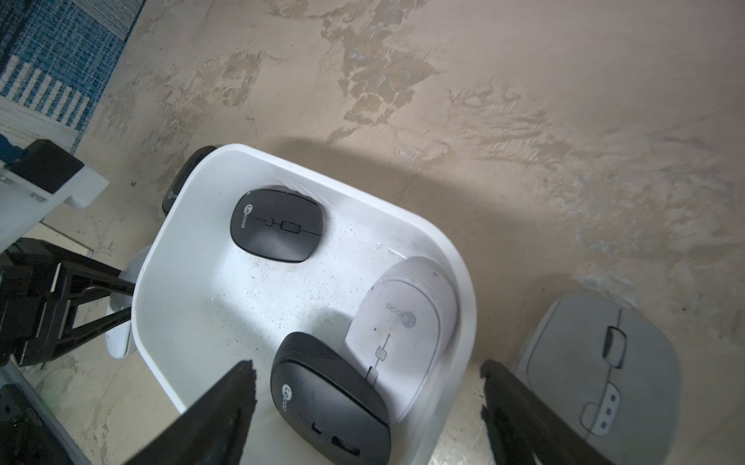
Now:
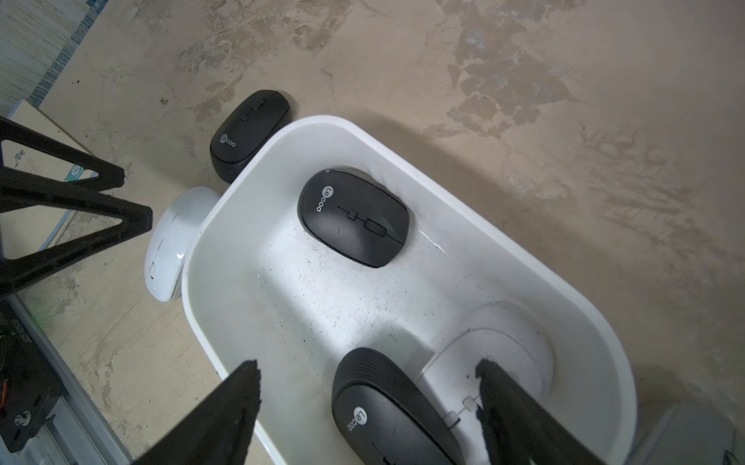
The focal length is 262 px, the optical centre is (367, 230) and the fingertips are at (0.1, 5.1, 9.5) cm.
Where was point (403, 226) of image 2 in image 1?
[316, 219]
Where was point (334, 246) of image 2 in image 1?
[264, 254]
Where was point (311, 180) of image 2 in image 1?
[237, 205]
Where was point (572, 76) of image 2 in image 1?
[433, 54]
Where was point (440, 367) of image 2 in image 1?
[356, 329]
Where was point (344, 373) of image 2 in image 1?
[275, 360]
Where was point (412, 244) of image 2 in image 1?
[331, 233]
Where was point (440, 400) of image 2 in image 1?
[360, 360]
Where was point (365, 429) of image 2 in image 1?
[293, 403]
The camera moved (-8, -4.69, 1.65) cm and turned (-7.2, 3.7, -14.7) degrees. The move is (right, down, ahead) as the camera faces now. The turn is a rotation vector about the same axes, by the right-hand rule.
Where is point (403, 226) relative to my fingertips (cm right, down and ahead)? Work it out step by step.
Same point in image 1: (316, 219)
Lens distortion: small
Corrected for the turn = (316, 219) rotated by (7.2, -3.7, 14.7) degrees = (306, 170)
Disparity in x = 306 - 403 = -97 px
Pixels from centre = 306 - 367 = -61 px
Depth = (focal length * move right - pixels from centre * move ahead) / disparity = (262 * (-8) - (-61) * 1.65) / (-97) = (-2096 - (-100.65)) / (-97) = -1995.35 / (-97) = 20.6 cm
Right of the camera = (x - centre x) * depth / focal length = (403 - 367) * 20.6 / 262 = 2.8 cm
Down from the camera = (y - centre y) * depth / focal length = (226 - 230) * 20.6 / 262 = -0.3 cm
Offset = (right, down, depth) - fingertips = (2.8, -0.3, 20.6) - (0.1, 5.1, 9.5) = (2.7, -5.4, 11.1) cm
Between the fingers? no
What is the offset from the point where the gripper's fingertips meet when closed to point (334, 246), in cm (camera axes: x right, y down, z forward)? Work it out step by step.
Same point in image 1: (264, 254)
Lens distortion: small
Corrected for the turn = (264, 254) rotated by (7.2, -3.7, 14.7) degrees = (245, 192)
Disparity in x = 245 - 334 = -89 px
Pixels from centre = 245 - 367 = -122 px
Depth = (focal length * move right - pixels from centre * move ahead) / disparity = (262 * (-8) - (-122) * 1.65) / (-89) = (-2096 - (-201.3)) / (-89) = -1894.7 / (-89) = 21.3 cm
Right of the camera = (x - centre x) * depth / focal length = (334 - 367) * 21.3 / 262 = -2.7 cm
Down from the camera = (y - centre y) * depth / focal length = (246 - 230) * 21.3 / 262 = 1.3 cm
Offset = (right, down, depth) - fingertips = (-2.7, 1.3, 21.3) - (0.1, 5.1, 9.5) = (-2.8, -3.8, 11.8) cm
Between the fingers? no
